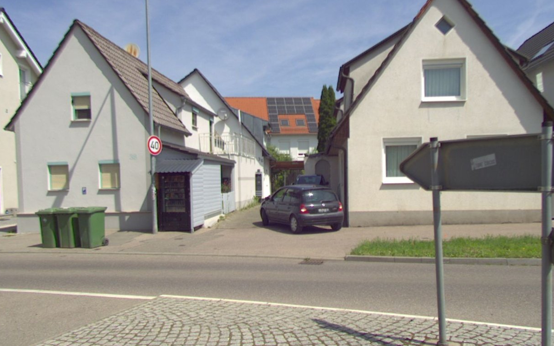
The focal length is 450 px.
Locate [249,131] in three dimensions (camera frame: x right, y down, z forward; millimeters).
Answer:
(-1759, -2537, 28939)

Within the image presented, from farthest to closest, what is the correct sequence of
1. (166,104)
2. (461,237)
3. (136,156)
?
1. (166,104)
2. (136,156)
3. (461,237)

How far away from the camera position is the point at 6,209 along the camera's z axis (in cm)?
2201

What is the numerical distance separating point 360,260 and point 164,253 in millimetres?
4843

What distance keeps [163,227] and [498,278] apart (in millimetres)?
10311

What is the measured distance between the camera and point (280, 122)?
169 ft

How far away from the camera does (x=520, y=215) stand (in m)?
14.5

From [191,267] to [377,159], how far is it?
26.1ft

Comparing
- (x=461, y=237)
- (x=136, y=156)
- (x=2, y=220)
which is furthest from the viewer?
(x=2, y=220)

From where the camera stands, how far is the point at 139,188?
15457 mm

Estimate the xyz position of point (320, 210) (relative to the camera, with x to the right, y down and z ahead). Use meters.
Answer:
(1.30, 1.11, 13.64)

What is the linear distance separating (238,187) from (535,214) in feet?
41.0

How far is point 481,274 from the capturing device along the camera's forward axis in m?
7.41

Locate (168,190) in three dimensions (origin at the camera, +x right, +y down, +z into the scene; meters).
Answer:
(-3.56, 0.56, 14.89)

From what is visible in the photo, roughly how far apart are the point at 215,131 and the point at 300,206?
14731 mm

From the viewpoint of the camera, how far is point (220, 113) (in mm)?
26995

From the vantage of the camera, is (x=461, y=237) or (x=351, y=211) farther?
(x=351, y=211)

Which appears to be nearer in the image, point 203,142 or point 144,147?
point 144,147

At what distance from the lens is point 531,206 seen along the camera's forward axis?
14.4 metres

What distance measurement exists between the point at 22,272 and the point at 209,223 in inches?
289

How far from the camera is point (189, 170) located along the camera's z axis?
14.4 metres

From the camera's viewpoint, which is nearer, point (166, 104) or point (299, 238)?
point (299, 238)

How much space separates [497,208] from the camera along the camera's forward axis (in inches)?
572
